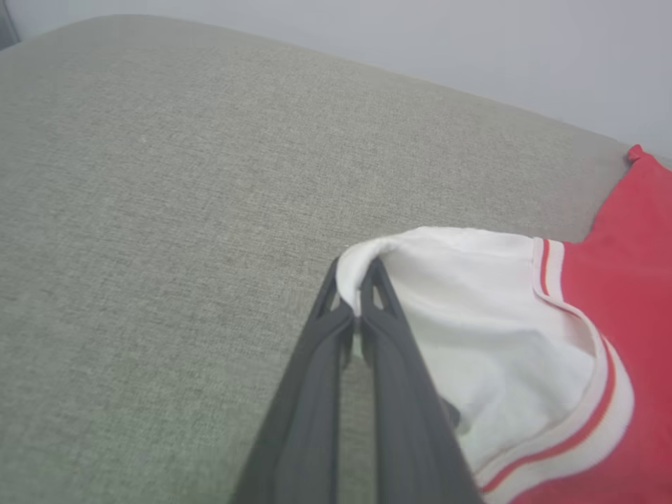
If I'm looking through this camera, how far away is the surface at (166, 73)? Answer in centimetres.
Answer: I'd estimate 28.2 cm.
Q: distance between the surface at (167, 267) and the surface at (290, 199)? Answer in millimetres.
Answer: Roughly 74 mm.
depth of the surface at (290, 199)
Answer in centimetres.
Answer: 20.2 cm or so.
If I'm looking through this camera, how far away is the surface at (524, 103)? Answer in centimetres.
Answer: Depth: 52.3 cm.
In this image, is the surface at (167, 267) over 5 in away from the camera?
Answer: Yes.
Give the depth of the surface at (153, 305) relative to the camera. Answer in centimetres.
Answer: I'd say 15.5 cm.
